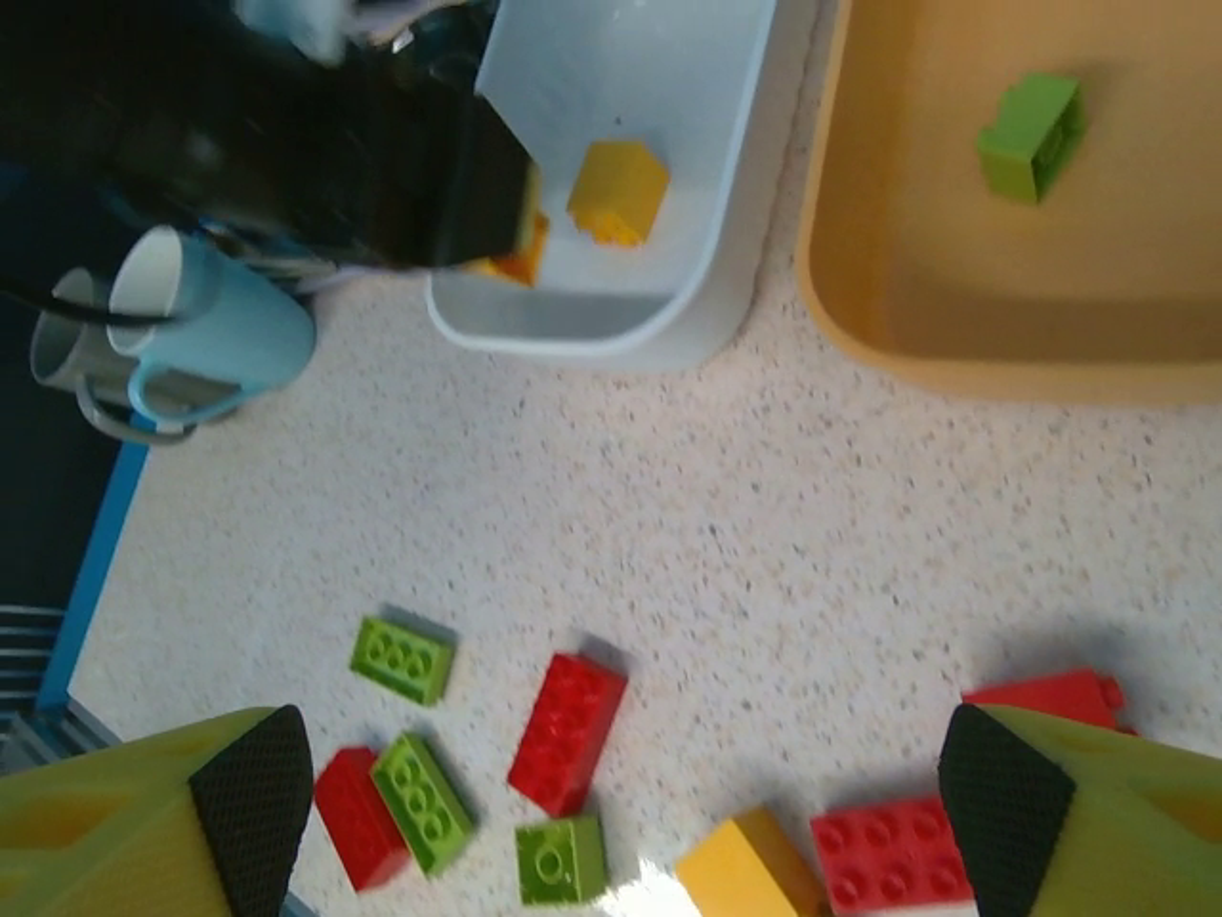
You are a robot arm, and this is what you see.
To set a cup at the far left of the pair in the image, next to which object should it go, the yellow brick at (617, 195) or the green brick at (417, 793)?
(a) the yellow brick (b) the green brick
b
Picture this frame reflected across its vertical center line. On which side of the green brick at (417, 793), right or left, does the yellow brick at (617, 195) land?
(a) right (b) left
b
